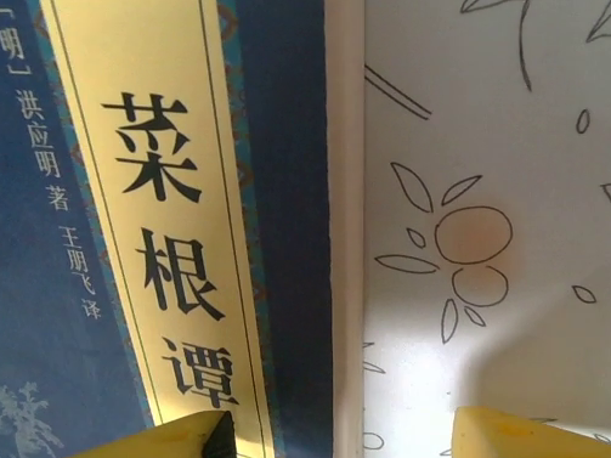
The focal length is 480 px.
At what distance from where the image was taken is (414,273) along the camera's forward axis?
8.5 centimetres

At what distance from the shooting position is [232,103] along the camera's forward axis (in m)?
0.071

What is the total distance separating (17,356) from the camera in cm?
11.6

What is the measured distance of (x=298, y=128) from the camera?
0.071 metres

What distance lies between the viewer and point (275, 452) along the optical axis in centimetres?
10.0

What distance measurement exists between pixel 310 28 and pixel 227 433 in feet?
0.231

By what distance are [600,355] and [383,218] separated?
0.047 metres

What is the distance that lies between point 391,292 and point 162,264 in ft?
0.140

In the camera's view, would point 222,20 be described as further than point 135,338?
No

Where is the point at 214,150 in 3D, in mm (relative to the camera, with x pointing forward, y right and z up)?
(75, -14, 12)

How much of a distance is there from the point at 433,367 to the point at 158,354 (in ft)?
0.184

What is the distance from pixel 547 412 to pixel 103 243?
0.301 ft

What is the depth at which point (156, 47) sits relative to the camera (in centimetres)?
7.2

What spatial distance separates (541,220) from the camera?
0.074 m

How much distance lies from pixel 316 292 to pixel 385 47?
0.040 meters

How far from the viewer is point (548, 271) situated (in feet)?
0.253

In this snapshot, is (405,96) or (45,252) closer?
(405,96)

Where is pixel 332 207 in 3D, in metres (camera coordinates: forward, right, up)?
(0.075, 0.004, 0.003)

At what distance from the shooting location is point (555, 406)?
0.088 m

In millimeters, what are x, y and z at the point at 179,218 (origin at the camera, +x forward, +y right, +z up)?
(83, -21, 2)
